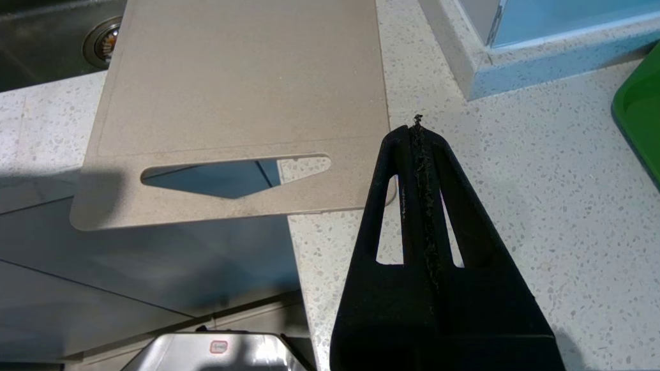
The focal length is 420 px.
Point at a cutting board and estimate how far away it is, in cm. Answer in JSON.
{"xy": [244, 51], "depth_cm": 39.9}
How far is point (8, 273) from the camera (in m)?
0.510
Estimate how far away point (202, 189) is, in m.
0.358
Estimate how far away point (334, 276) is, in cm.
29.4
